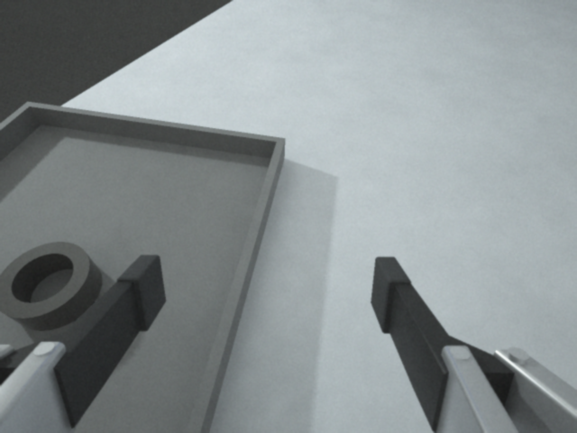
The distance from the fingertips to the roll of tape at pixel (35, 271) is 0.157 meters.
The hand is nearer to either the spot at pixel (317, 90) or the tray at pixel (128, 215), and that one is the tray.
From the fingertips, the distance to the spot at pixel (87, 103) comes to 0.313 meters.
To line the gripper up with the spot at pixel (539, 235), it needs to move 0.202 meters to the right.
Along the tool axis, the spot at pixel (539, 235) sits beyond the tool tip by 0.106 meters.
